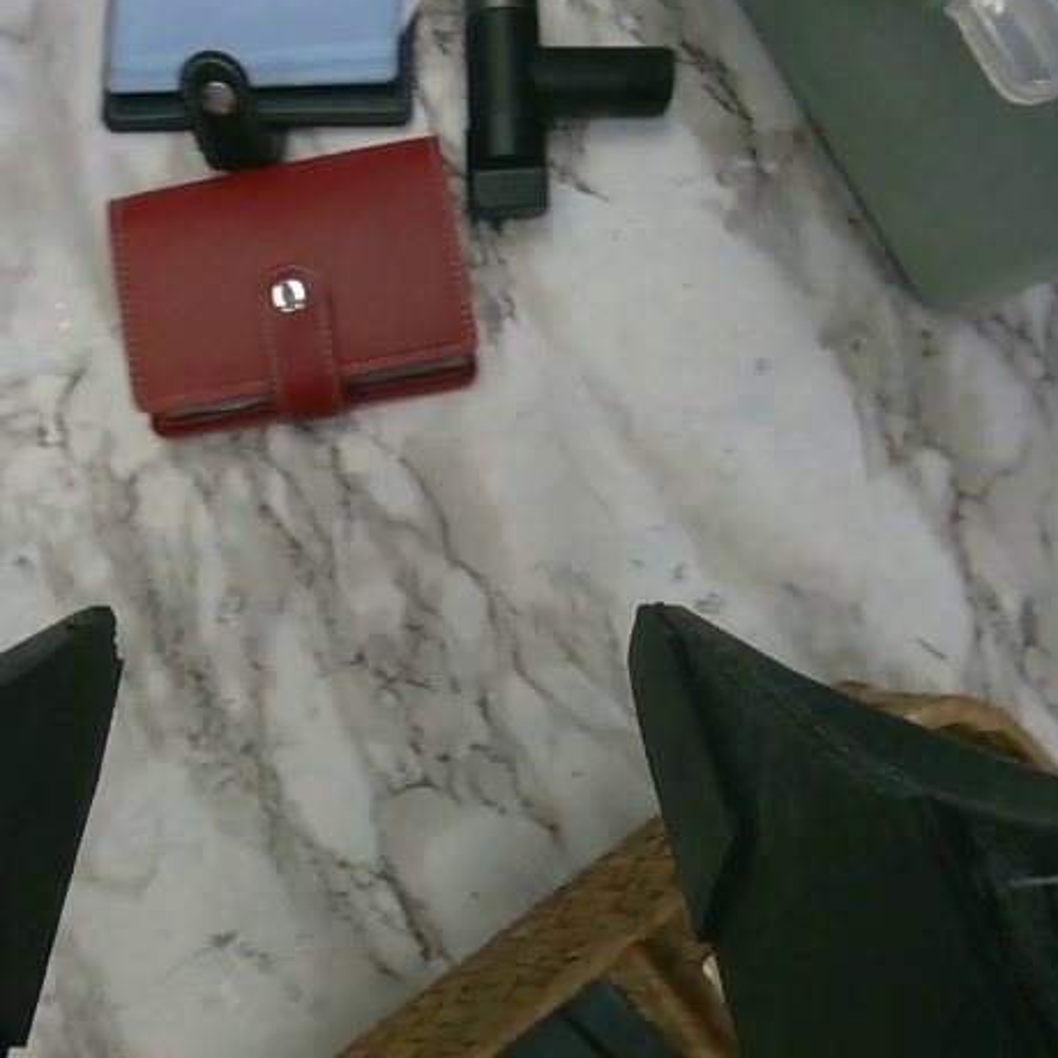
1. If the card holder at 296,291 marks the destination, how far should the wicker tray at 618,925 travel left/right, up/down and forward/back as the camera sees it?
Left 0.082 m, then up 0.160 m, then forward 0.058 m.
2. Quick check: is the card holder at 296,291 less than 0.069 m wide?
No.
